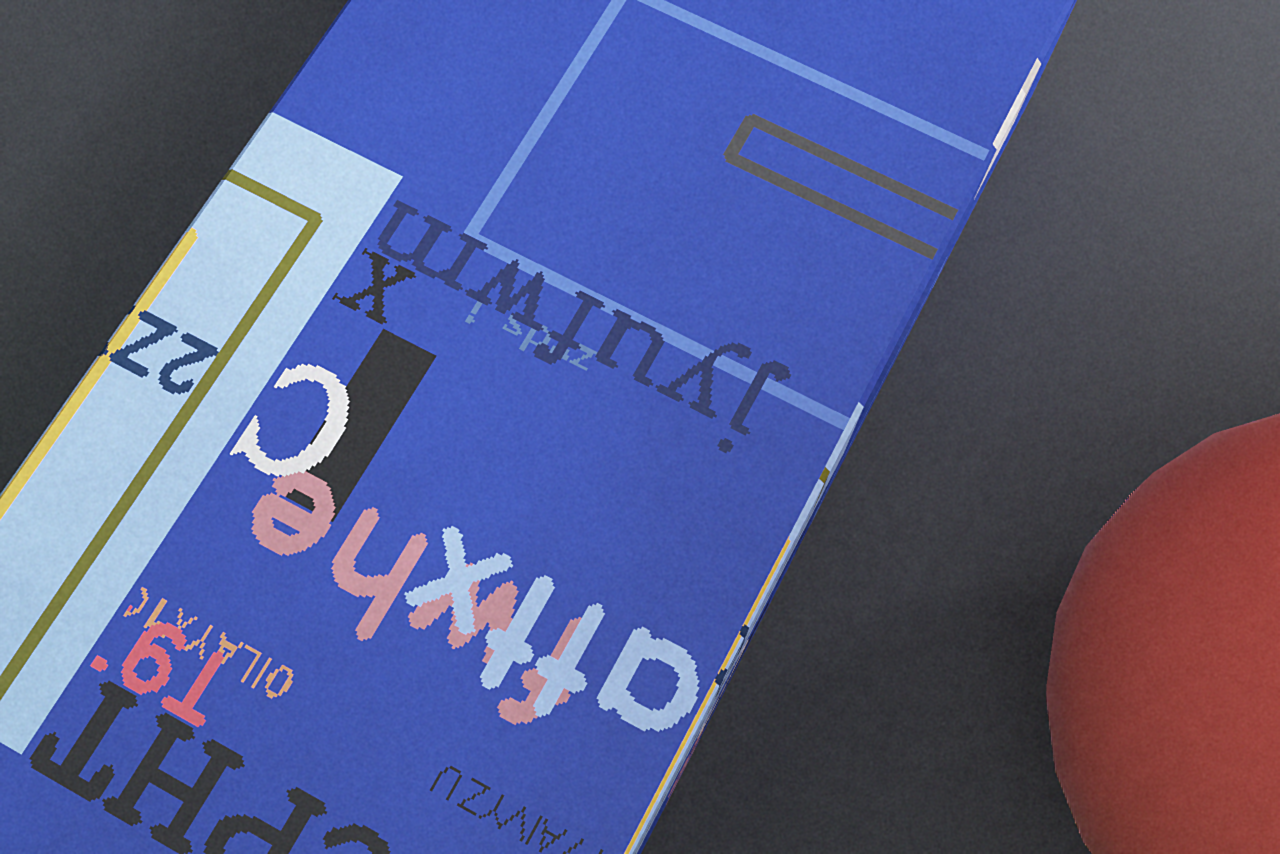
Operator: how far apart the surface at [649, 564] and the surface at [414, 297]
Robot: approx. 4.5 centimeters
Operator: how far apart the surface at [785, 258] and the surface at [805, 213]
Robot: approx. 0.7 centimeters
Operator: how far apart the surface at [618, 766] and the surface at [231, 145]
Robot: approx. 12.8 centimeters
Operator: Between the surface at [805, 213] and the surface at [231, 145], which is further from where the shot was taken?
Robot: the surface at [231, 145]
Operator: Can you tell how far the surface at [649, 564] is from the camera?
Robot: approx. 18.3 centimeters
